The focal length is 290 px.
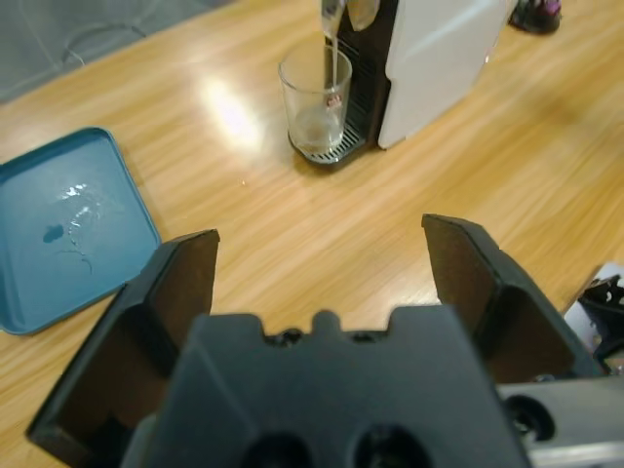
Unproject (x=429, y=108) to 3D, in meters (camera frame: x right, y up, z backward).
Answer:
(0.143, 0.185, -0.371)

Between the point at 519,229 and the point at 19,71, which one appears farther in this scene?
the point at 19,71

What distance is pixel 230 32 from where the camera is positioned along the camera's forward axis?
47.7 centimetres

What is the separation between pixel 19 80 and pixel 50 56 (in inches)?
8.85

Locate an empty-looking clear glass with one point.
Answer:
(316, 102)

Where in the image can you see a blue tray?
[59,235]

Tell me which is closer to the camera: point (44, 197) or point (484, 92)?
point (44, 197)

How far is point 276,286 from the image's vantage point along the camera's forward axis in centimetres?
30.5

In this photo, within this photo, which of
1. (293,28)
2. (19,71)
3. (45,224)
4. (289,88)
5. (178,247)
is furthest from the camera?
(19,71)

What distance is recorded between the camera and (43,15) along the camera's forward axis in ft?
5.813

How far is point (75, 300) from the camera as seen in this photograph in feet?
0.961

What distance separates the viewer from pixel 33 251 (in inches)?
12.36

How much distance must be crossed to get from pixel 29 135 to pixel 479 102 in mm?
633

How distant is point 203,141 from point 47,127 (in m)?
0.220

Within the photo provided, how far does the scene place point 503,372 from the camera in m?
0.080

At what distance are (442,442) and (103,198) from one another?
41.7 cm

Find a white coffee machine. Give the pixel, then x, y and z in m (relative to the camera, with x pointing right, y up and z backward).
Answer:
[440, 58], at (0.127, 0.203, -0.299)

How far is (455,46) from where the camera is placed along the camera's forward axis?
0.302 m

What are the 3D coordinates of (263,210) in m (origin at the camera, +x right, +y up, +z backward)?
(-0.065, 0.051, -0.343)

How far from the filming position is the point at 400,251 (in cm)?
32.5
